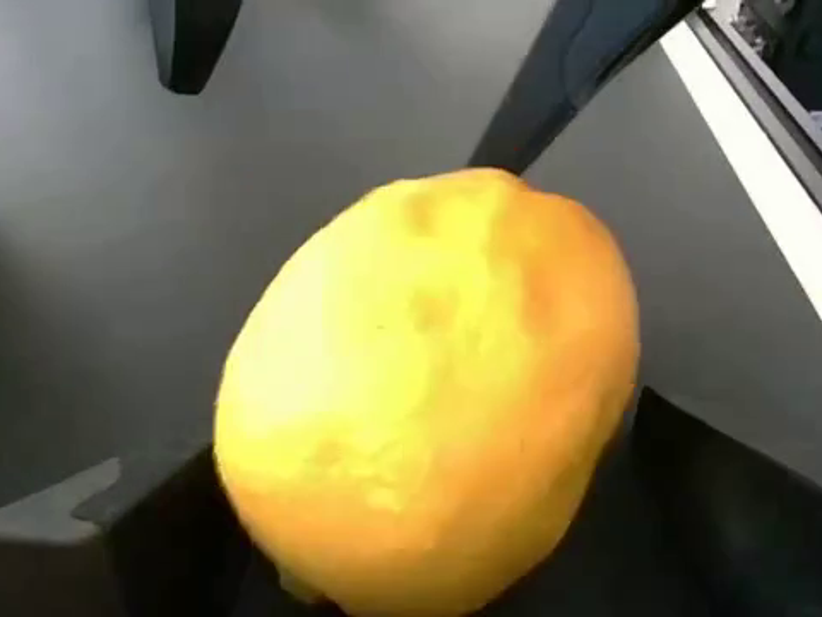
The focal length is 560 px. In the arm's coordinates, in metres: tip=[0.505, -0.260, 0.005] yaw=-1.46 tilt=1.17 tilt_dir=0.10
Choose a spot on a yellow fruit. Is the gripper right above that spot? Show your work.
Yellow fruit: pixel (428, 379)
Where the gripper would land: (460, 410)
Error right in the image ≈ -0.008 m
Error up in the image ≈ -0.023 m, ignoring height (the point only appears above the landing spot because of the viewpoint)
Image right, in the arm's axes = (cos(yaw), sin(yaw)) = (cos(-1.46), sin(-1.46)) = (0.111, -0.994)
Image up, in the arm's axes = (-sin(yaw), cos(yaw)) = (0.994, 0.111)
Move = error right × image right + error up × image up = -0.008 × (0.111, -0.994) + (-0.023) × (0.994, 0.111) = (-0.024, 0.005) m
New position = tip + move = (0.505, -0.260) + (-0.024, 0.005) = (0.481, -0.255) m
Length of the move = √((-0.024)² + 0.005²) = 0.025 m
Lined up (within 0.02 m)? 0.025 ≥ 0.02, so no
